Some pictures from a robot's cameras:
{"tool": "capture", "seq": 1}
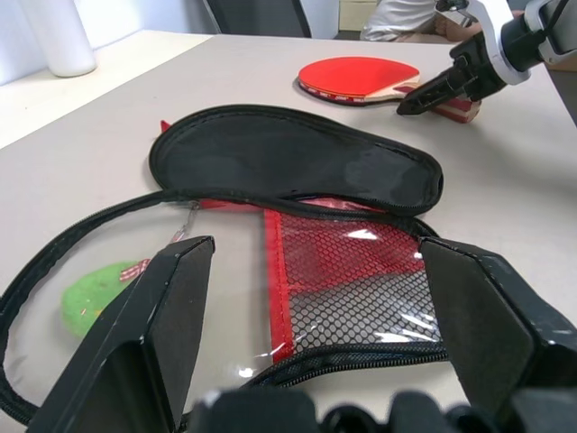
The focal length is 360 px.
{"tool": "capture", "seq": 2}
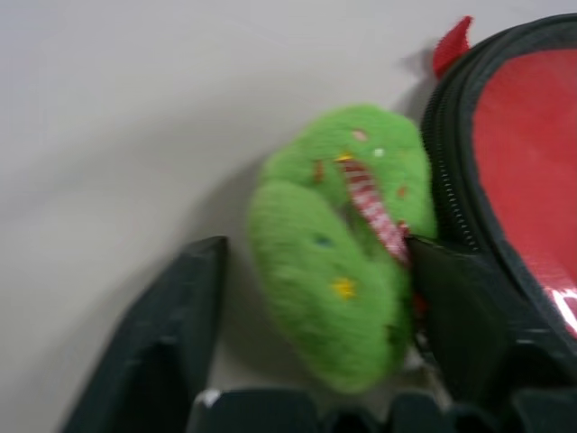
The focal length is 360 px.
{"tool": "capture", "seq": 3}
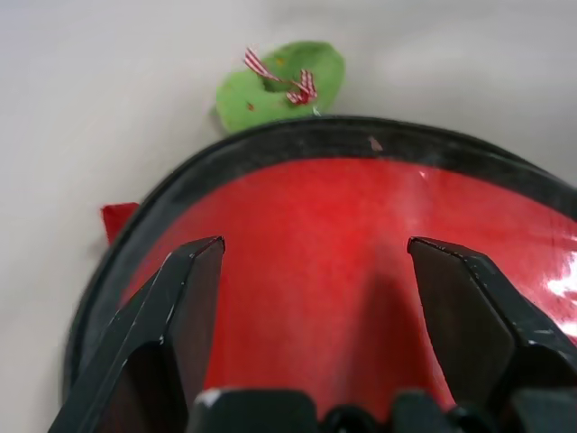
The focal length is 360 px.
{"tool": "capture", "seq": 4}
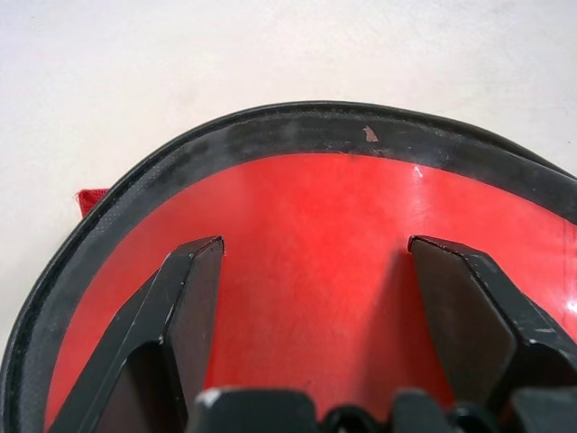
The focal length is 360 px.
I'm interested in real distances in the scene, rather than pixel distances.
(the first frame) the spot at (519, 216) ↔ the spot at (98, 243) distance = 31.4 centimeters.
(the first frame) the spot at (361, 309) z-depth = 19.9 centimeters.
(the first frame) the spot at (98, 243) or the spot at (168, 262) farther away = The spot at (98, 243).
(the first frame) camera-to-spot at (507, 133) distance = 35.8 centimeters.
